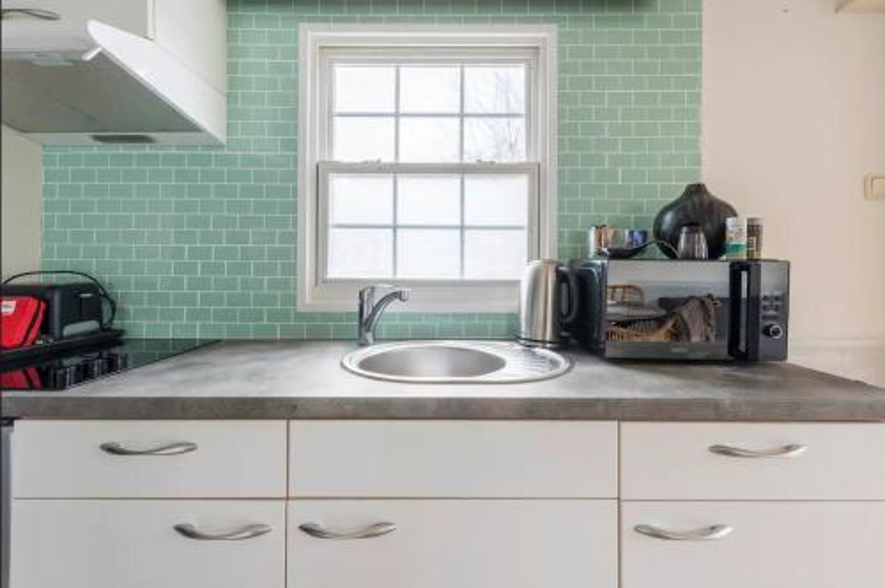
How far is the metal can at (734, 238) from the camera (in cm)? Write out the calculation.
Edge pixels: (736, 216), (735, 259)
Real span ~ 12.7 cm
Span in the image = sqrt((736 - 735)**2 + (259 - 216)**2) = 43 px
Focal length ~ 490 px
Depth = focal length * real span / span in the image = 490 * 12.7 / 43 = 144.7 cm
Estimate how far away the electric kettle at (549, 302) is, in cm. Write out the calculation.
Edge pixels: (549, 259), (549, 345)
Real span ~ 28.1 cm
Span in the image = 345 - 259 = 86 px
Depth = focal length * real span / span in the image = 490 * 28.1 / 86 = 160.1 cm
